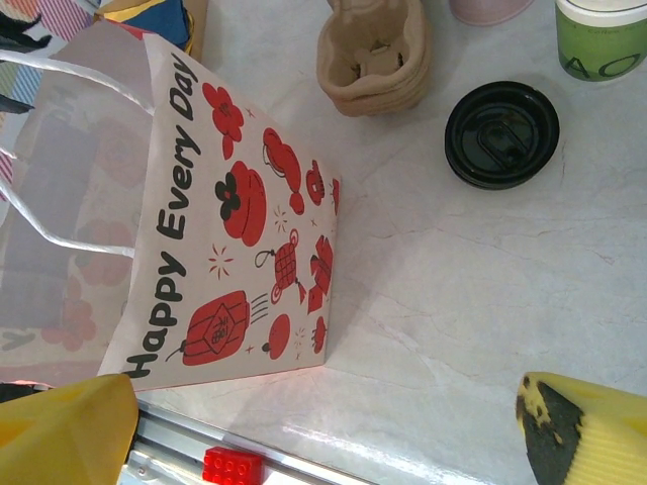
Give the two-axis move, ignoring depth, that centers the gripper on the black lid located at (501, 133).
Answer: 16.1 centimetres to the right, then 0.5 centimetres up.
Determine the left-right offset of the lidless green cup located at (601, 34) from the fingertips.
Answer: 19.7 centimetres to the right.
Do I correct left or right to get aligned with the bag located at (233, 214)?
Answer: Left.
In the gripper frame, how far must I translate up or down so I'm aligned with the lidless green cup located at (601, 34)?
Answer: 8.2 centimetres up.
